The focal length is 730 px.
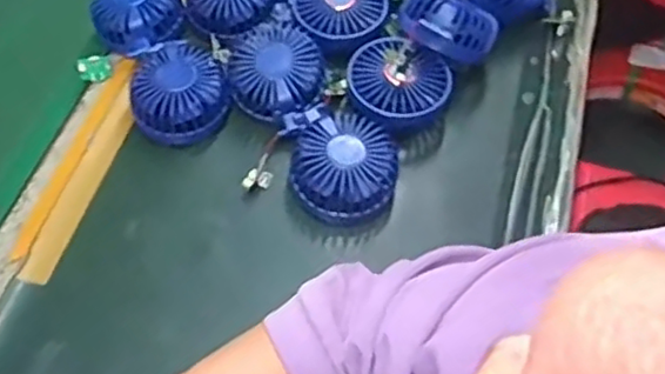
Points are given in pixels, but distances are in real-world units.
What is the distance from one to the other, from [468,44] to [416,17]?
51mm

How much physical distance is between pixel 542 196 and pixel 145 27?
377 mm

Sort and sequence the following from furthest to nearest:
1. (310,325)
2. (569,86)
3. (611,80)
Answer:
(611,80) > (569,86) > (310,325)

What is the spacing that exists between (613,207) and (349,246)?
414 mm

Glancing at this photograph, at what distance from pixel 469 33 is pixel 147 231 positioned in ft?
1.053

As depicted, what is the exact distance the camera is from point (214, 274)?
58.0 cm

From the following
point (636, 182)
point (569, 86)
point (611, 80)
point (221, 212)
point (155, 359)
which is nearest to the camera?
point (155, 359)

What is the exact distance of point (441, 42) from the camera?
24.59 inches

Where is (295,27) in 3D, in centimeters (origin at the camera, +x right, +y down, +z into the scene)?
(-3.3, -14.0, 63.3)

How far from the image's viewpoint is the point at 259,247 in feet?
1.933

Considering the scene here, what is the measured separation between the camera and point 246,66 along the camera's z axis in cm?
61.8

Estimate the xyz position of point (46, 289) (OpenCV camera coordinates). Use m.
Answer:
(-0.221, 0.080, 0.550)

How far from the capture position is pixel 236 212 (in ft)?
1.981

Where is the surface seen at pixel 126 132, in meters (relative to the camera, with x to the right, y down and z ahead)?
(-0.183, -0.048, 0.630)

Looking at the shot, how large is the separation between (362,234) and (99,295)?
213mm

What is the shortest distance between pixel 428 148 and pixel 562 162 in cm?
11.3

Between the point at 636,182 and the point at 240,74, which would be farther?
the point at 636,182

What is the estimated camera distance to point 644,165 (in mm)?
1640

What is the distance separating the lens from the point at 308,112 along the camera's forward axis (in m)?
0.618

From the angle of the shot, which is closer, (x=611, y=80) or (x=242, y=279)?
(x=242, y=279)

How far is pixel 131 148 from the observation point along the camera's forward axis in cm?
62.9

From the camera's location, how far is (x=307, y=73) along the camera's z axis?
2.041ft

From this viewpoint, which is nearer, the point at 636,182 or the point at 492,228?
the point at 492,228
